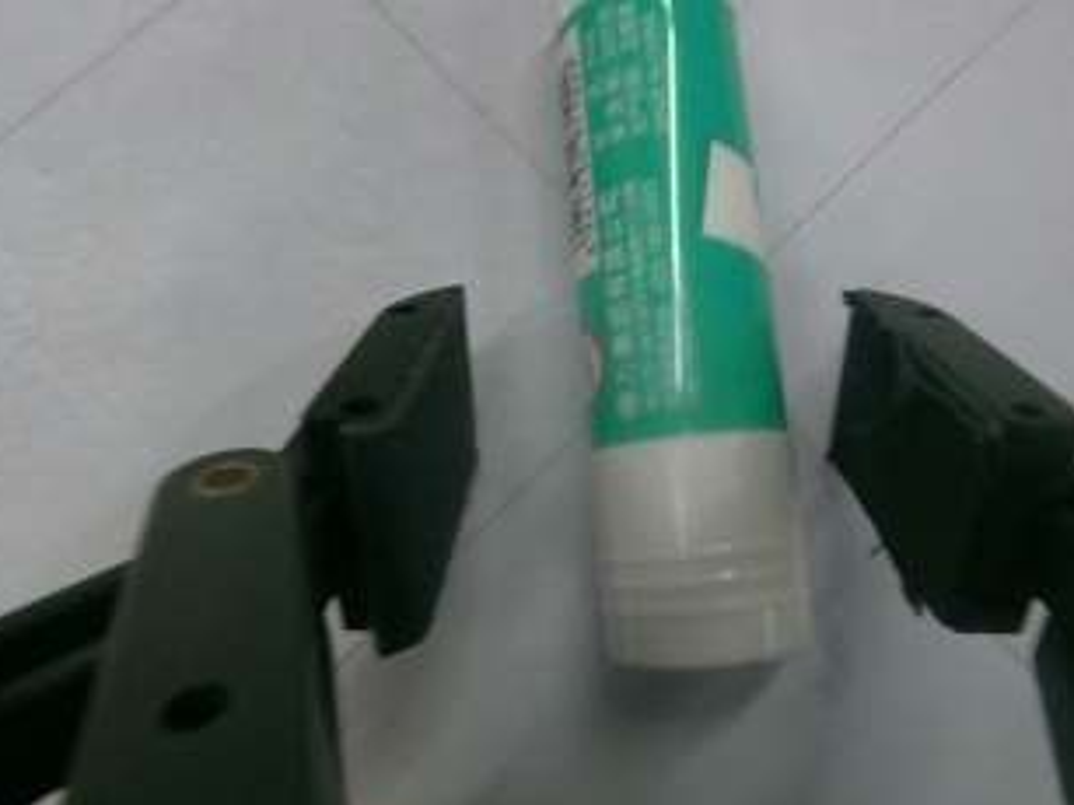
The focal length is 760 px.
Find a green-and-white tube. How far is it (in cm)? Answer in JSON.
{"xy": [704, 603], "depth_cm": 8.5}
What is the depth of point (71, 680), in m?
0.06
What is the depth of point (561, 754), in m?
0.10
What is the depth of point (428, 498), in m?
0.08
